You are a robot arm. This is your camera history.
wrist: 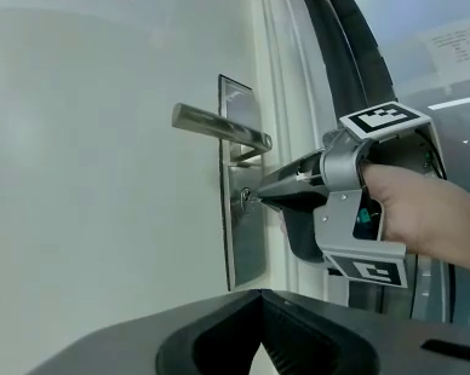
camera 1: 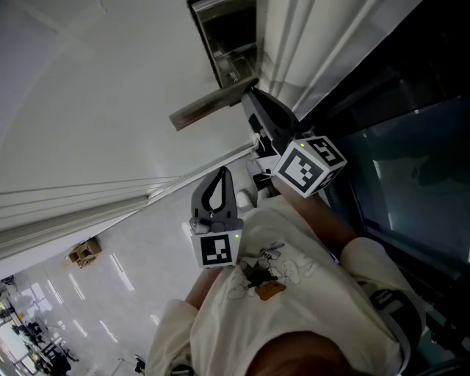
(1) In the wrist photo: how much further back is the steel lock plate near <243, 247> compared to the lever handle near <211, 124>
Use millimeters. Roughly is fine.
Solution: 70
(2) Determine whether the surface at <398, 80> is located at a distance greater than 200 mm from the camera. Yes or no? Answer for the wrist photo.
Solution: yes
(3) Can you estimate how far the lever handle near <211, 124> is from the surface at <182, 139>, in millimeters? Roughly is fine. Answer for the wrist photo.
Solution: 64
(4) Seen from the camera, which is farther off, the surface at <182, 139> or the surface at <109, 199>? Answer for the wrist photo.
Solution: surface at <182, 139>
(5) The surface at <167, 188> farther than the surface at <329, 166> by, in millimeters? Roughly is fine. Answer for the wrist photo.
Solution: 73
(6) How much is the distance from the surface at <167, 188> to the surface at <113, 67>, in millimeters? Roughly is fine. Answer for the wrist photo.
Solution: 165
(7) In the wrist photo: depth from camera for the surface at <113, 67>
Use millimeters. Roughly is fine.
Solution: 184
